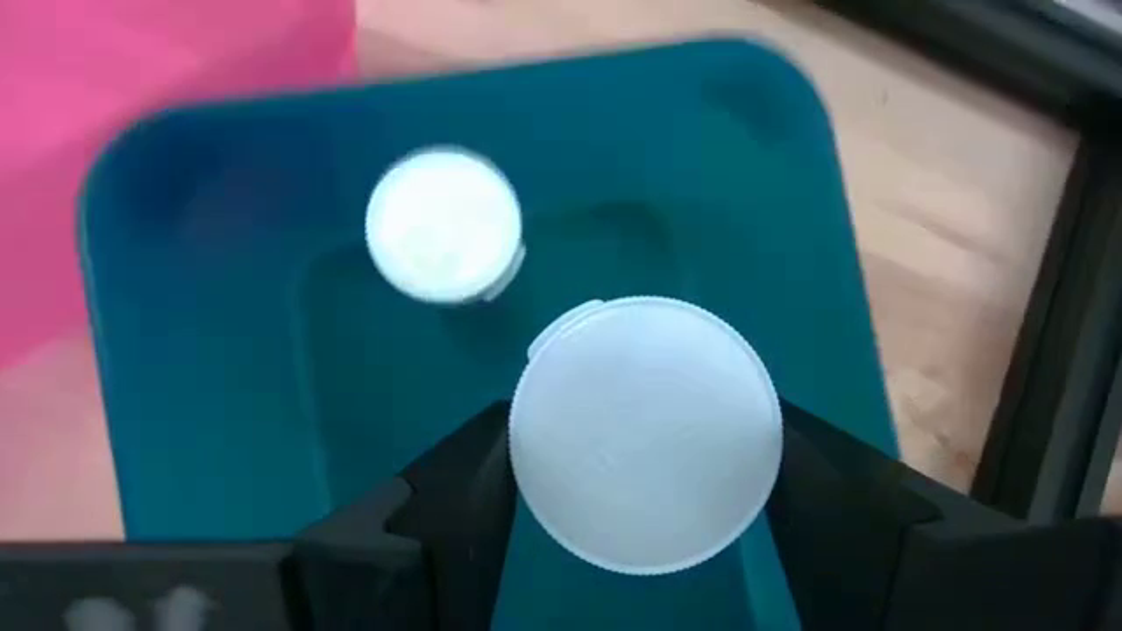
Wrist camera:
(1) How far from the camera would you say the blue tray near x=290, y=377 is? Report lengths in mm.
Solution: roughly 145 millimeters
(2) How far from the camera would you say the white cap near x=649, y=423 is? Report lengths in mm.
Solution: roughly 94 millimeters
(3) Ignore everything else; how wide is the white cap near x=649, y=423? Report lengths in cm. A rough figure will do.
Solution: roughly 4 centimeters
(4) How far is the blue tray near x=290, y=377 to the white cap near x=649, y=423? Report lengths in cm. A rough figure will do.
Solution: roughly 10 centimeters
